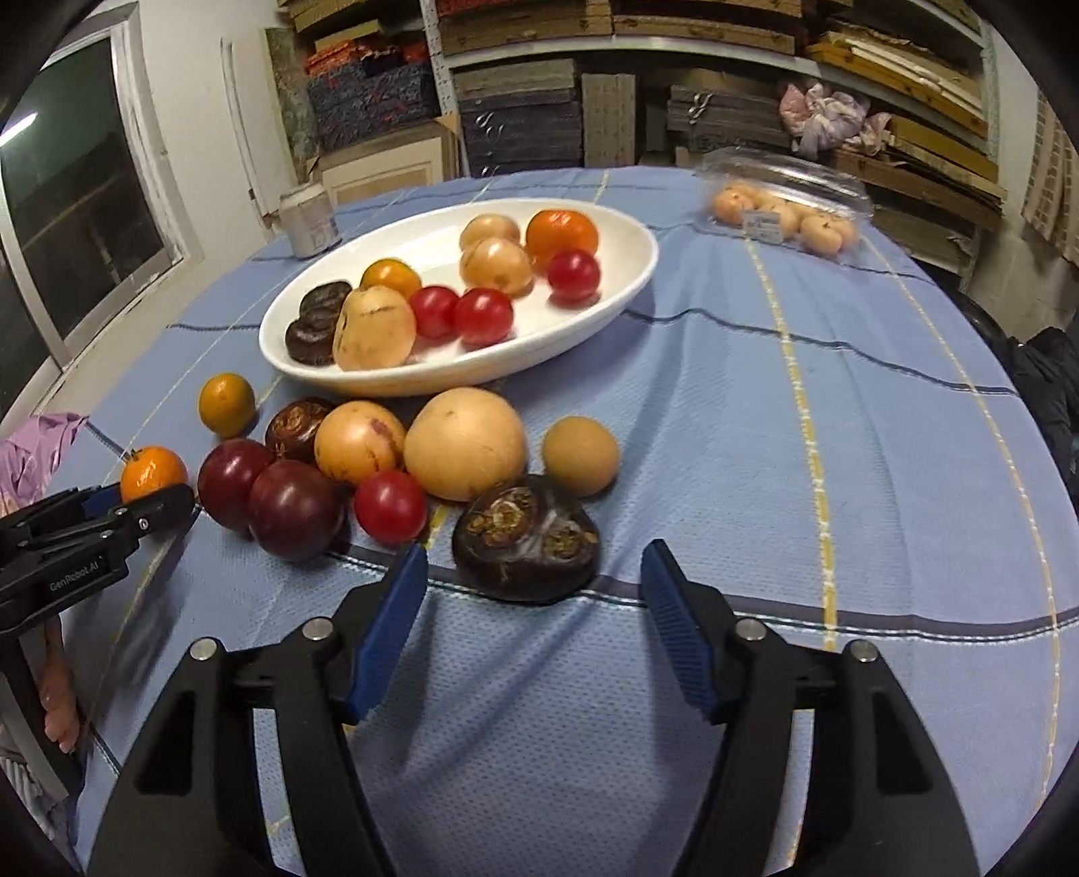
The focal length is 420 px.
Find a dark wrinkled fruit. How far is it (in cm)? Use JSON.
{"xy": [525, 536], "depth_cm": 12.0}
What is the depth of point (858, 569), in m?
0.113
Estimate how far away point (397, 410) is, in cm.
18.9
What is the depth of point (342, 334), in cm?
17.7
